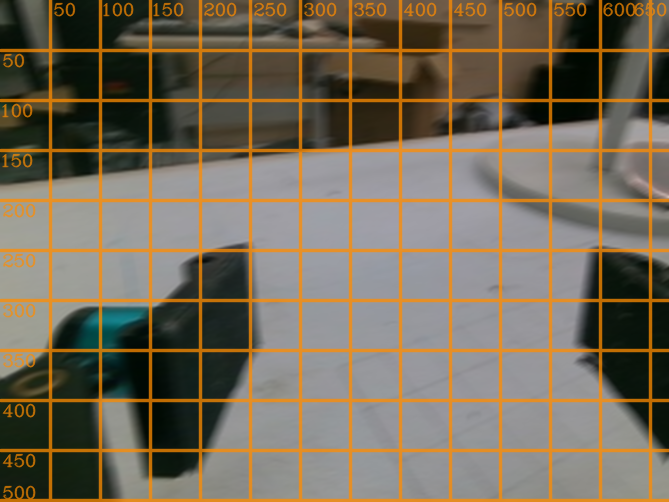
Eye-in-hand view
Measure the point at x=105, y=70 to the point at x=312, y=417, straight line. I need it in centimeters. 256 cm
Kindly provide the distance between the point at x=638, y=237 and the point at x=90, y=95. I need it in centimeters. 258 cm
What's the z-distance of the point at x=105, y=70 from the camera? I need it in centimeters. 228 cm
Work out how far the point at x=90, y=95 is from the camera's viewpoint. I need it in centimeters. 232 cm
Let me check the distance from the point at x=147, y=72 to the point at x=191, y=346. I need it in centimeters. 256 cm
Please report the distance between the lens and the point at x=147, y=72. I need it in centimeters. 230 cm
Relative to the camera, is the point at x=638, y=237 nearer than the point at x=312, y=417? no
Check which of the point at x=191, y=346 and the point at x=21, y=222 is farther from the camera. the point at x=21, y=222
